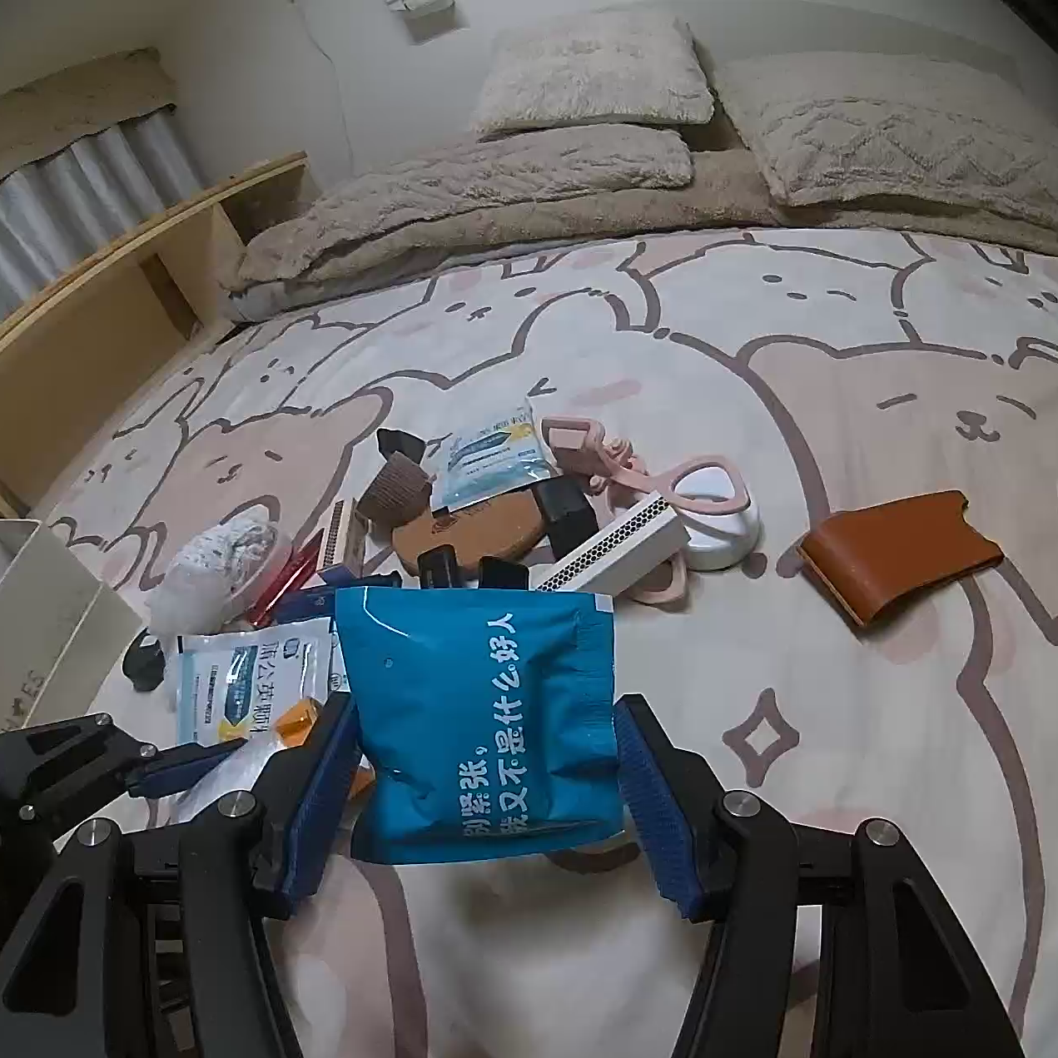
If you nudge a selection box from the brown wallet to the blue packet @ (x=481, y=692) on this image using arrow keys, do you press right or left?
left
If this photo were mirrored horizontally, would the brown wallet appear to the left or right of the blue packet @ (x=481, y=692)?
left
If both were the same real size, which would look smaller in the photo: the brown wallet or the blue packet @ (x=481, y=692)?
the brown wallet
